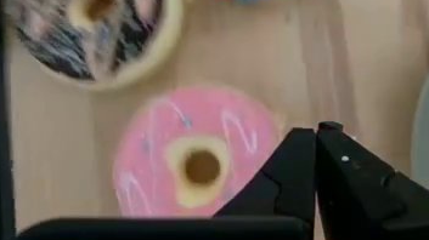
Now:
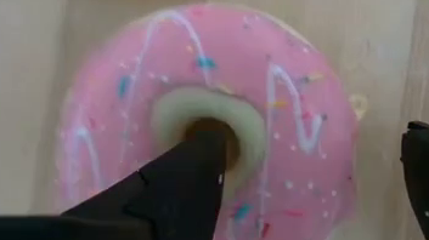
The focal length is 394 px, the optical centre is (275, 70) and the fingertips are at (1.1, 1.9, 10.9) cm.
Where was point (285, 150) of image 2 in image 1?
[241, 155]
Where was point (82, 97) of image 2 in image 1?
[123, 159]
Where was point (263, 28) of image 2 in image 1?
[214, 93]
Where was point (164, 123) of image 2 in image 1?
[173, 161]
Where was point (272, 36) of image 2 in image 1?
[220, 96]
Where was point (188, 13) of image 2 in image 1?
[170, 97]
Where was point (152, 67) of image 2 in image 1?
[158, 132]
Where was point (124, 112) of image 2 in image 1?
[150, 160]
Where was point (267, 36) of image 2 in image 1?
[217, 97]
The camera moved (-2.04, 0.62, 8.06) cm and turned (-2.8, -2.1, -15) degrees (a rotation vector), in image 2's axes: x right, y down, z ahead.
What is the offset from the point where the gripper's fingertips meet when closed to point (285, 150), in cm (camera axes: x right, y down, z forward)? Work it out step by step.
Same point in image 1: (241, 155)
Lens distortion: small
Corrected for the turn = (241, 155) rotated by (2.8, 2.1, 15) degrees = (237, 125)
Shift in x = 237 - 285 = -48 px
Pixels from centre = 237 - 275 = -38 px
Depth = (focal length * move right - pixels from centre * move ahead) / shift = (394 * (-2.04) - (-38) * 8.06) / (-48) = (-803.76 - (-306.28)) / (-48) = -497.48 / (-48) = 10.4 cm
Right of the camera = (x - centre x) * depth / focal length = (285 - 275) * 10.4 / 394 = 0.3 cm
Down from the camera = (y - centre y) * depth / focal length = (150 - 70) * 10.4 / 394 = 2.1 cm
From the fingertips = (right, down, depth) - fingertips = (0.3, 2.1, 10.4) - (1.1, 1.9, 10.9) = (-0.8, 0.2, -0.5) cm
Between the fingers? yes
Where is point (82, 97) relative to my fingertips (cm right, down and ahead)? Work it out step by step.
Same point in image 1: (123, 159)
Lens distortion: small
Corrected for the turn = (123, 159) rotated by (2.8, 2.1, 15) degrees = (125, 99)
Shift in x = 125 - 82 = 43 px
Pixels from centre = 125 - 275 = -150 px
Depth = (focal length * move right - pixels from centre * move ahead) / shift = (394 * (-2.04) - (-150) * 8.06) / 43 = (-803.76 - (-1209)) / 43 = 405.24 / 43 = 9.4 cm
Right of the camera = (x - centre x) * depth / focal length = (82 - 275) * 9.4 / 394 = -4.6 cm
Down from the camera = (y - centre y) * depth / focal length = (97 - 70) * 9.4 / 394 = 0.6 cm
From the fingertips = (right, down, depth) - fingertips = (-4.6, 0.6, 9.4) - (1.1, 1.9, 10.9) = (-5.7, -1.3, -1.5) cm
Between the fingers? no
